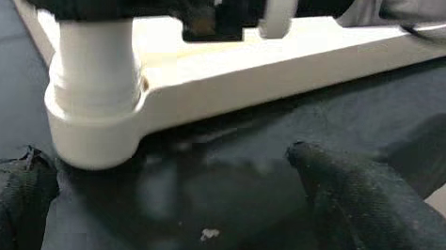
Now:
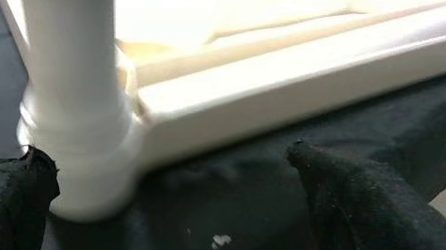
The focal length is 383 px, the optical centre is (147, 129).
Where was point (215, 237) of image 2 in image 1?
[205, 230]
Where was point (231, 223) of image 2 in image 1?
[223, 219]
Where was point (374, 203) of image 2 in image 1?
on the gripper
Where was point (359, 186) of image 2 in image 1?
on the gripper
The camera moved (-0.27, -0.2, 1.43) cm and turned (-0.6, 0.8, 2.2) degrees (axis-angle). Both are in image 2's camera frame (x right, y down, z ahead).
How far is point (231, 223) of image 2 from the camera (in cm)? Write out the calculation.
In image 1: (223, 219)
Lens distortion: small
With the camera's turn undone = (223, 219) rotated by (0.6, -0.8, -2.2) degrees = (221, 212)
Disparity in y = 212 - 223 = -11 px
Pixels from centre = 212 - 129 = 83 px
Depth = (focal length · move down - pixels from centre · move ahead) / disparity = (383 · (-0.2) - 83 · 1.43) / (-11) = (-76.6 - 118.69) / (-11) = -195.29 / (-11) = 17.8 cm
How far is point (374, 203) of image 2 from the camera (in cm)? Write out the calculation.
In image 1: it moves with the camera, so can't triangulate
Depth by eye ≈ 7.2 cm
